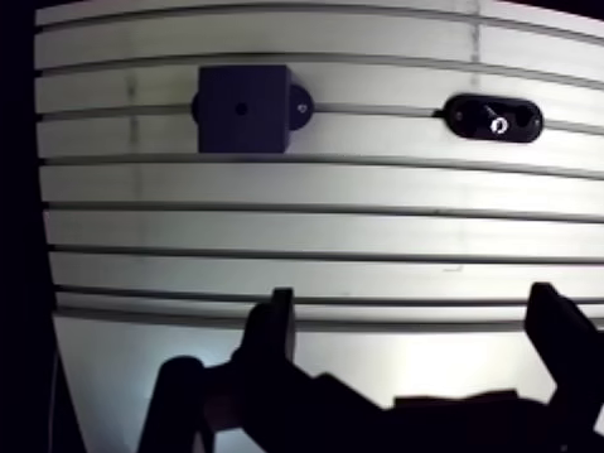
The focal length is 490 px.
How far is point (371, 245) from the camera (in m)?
0.497
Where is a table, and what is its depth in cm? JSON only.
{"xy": [363, 240], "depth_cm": 49.6}
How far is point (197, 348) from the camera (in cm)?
52.0
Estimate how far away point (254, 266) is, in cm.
50.4
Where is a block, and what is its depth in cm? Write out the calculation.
Location: (226, 125)
Endpoints: (242, 66), (242, 152)
Size in pixels = 152 − 66 = 86 px
Real size ≈ 7.3 cm
Distance = focal length × real size ÷ size in pixels = 490 × 7.3 ÷ 86 = 41.6 cm
